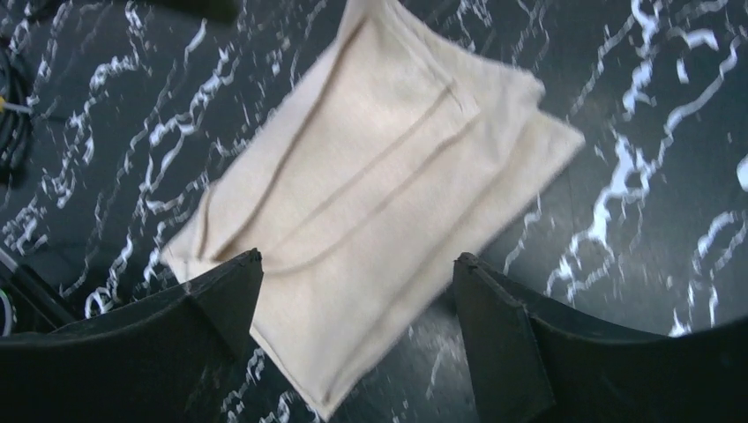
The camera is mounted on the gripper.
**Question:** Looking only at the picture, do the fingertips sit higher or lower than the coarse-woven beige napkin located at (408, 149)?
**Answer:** The fingertips are lower in the picture.

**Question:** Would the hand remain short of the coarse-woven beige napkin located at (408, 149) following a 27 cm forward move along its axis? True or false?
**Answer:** False

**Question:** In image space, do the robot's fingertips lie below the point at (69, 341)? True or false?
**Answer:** False.

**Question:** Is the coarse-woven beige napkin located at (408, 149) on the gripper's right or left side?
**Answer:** Right, as far as I can tell.

